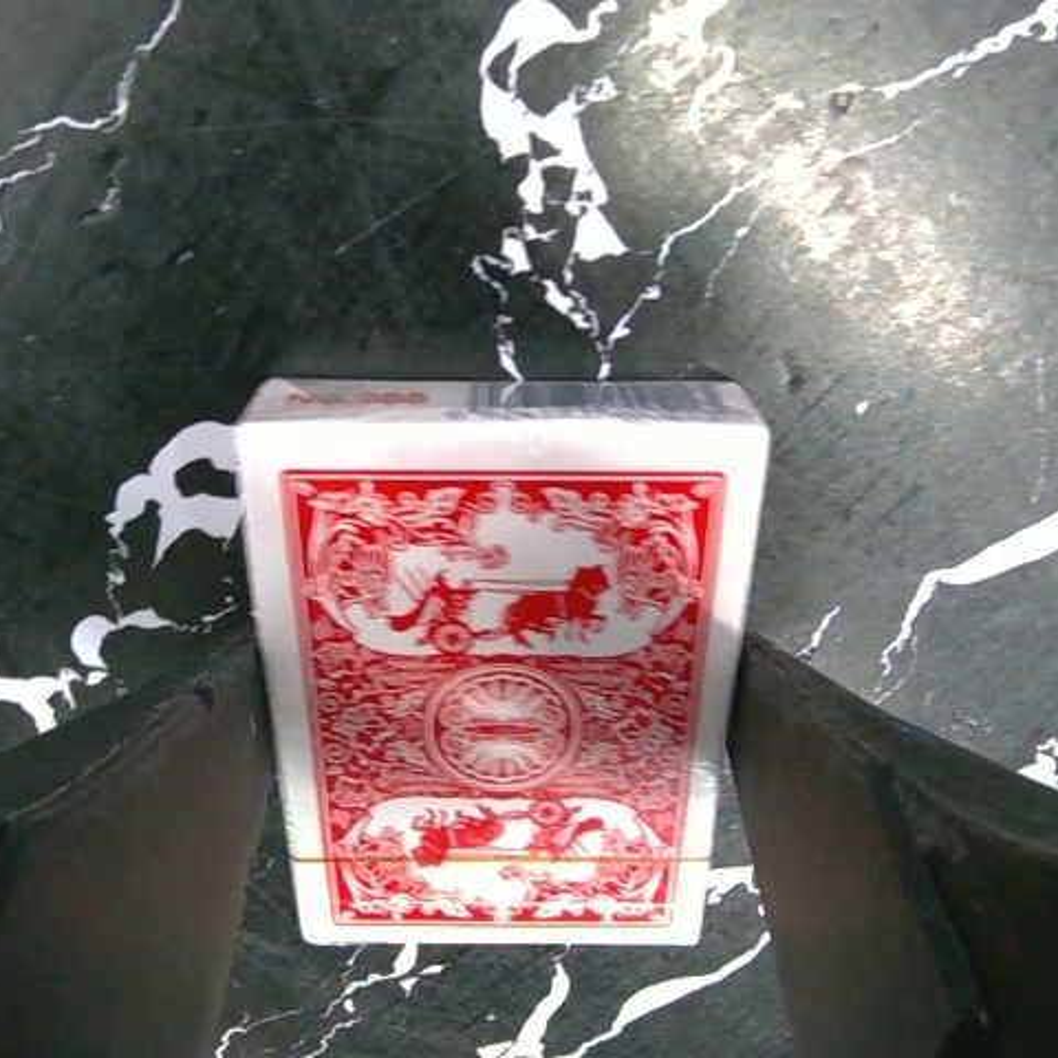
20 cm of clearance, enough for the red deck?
Yes
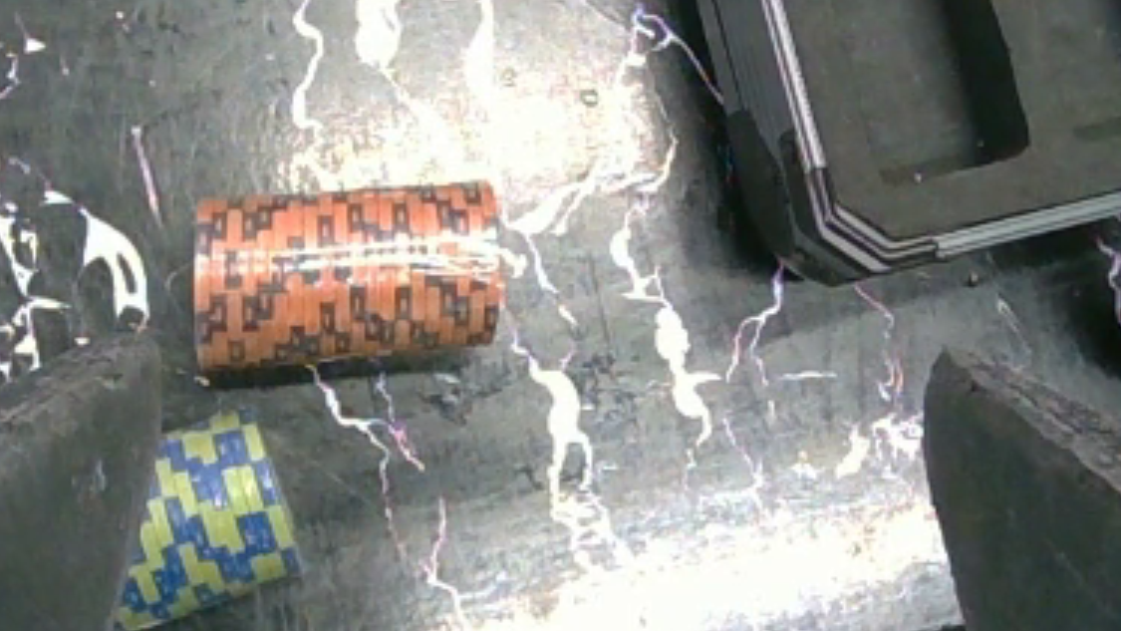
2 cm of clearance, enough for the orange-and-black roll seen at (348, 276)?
No
